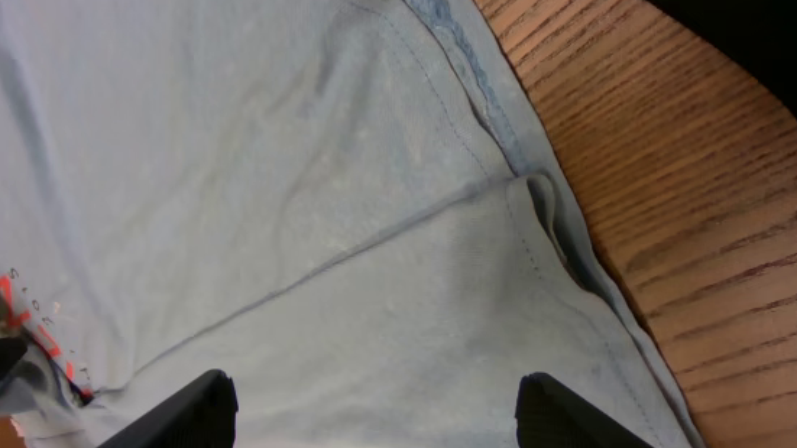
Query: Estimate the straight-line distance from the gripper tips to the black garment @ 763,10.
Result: Distance is 129 mm.
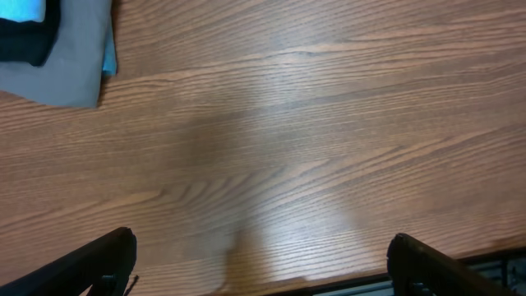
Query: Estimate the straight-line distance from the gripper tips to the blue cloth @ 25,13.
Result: Distance is 306 mm.
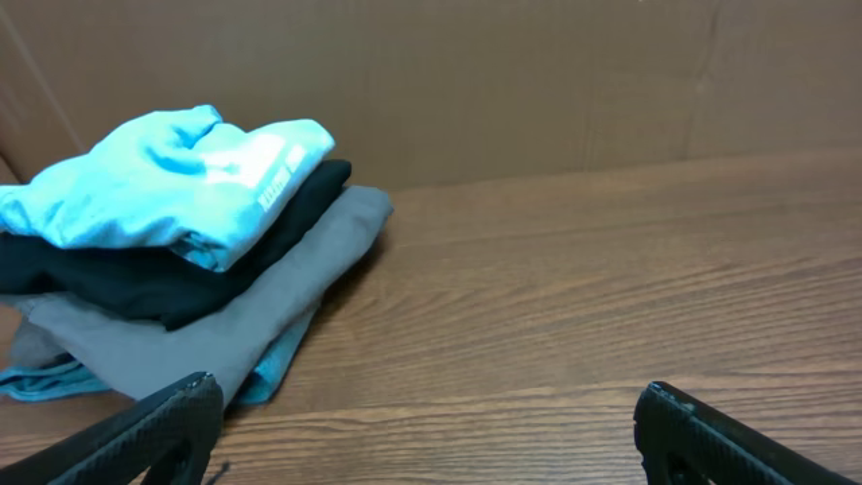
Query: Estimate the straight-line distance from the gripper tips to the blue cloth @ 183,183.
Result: Distance is 304 mm.
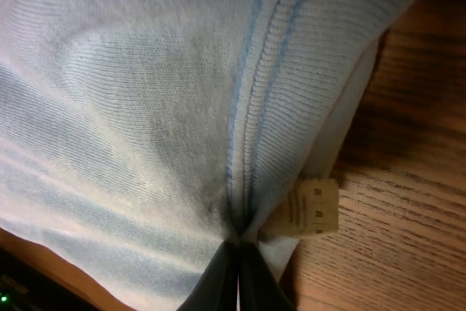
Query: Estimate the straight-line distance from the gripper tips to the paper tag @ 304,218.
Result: Distance is 26 mm.
